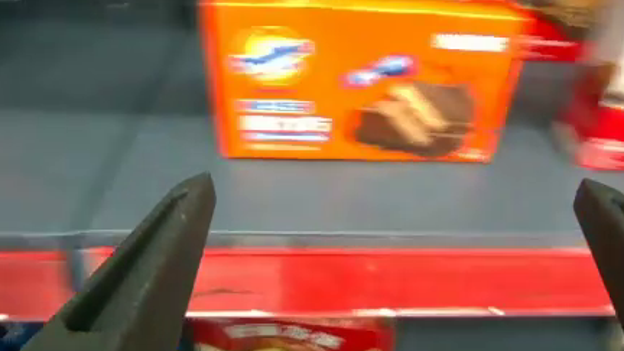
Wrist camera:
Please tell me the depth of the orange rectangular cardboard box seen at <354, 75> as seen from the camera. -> The estimated depth of the orange rectangular cardboard box seen at <354, 75> from the camera is 30 centimeters.
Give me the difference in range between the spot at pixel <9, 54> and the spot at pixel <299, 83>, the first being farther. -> The range offset of the spot at pixel <9, 54> beyond the spot at pixel <299, 83> is 15 centimeters.
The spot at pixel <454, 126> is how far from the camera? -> Measured from the camera, the spot at pixel <454, 126> is 32 centimeters away.
